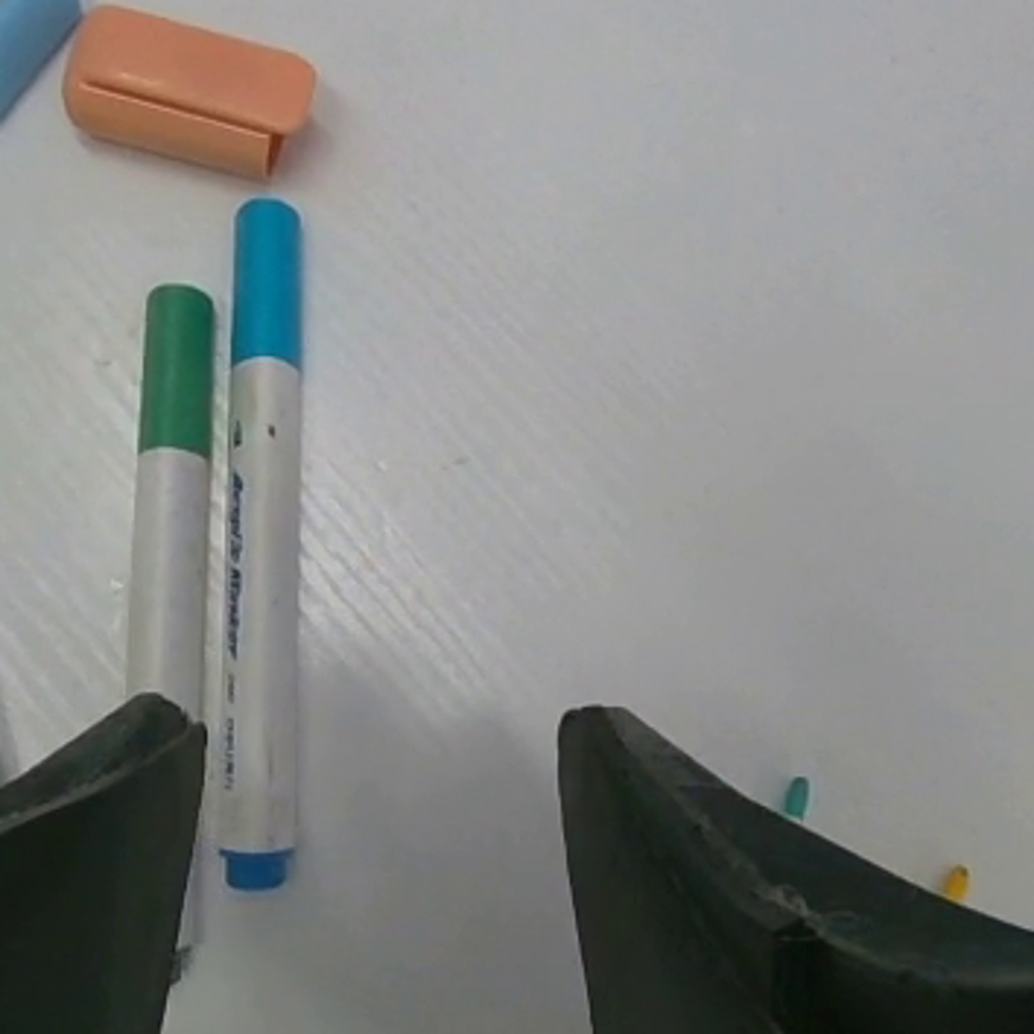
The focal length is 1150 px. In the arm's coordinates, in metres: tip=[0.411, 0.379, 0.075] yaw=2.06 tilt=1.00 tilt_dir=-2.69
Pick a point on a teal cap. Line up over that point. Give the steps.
Teal cap: pixel (179, 313)
Spot straight below the gripper: (359, 724)
Error right in the image: about -0.033 m
Error up in the image: about 0.072 m
Image right, in the arm's axes = (cos(yaw), sin(yaw)) = (cos(2.06), sin(2.06)) = (-0.470, 0.883)
Image up, in the arm's axes = (-sin(yaw), cos(yaw)) = (-0.883, -0.470)
Move = error right * image right + error up * image up = -0.033 * (-0.470, 0.883) + 0.072 * (-0.883, -0.470) = (-0.048, -0.063) m
Goal = tip + move = (0.411, 0.379) + (-0.048, -0.063) = (0.363, 0.316) m
Length of the move = sqrt((-0.048)^2 + (-0.063)^2) = 0.079 m
Lined up before the move (within 0.02 m)? 0.079 >= 0.02, so no
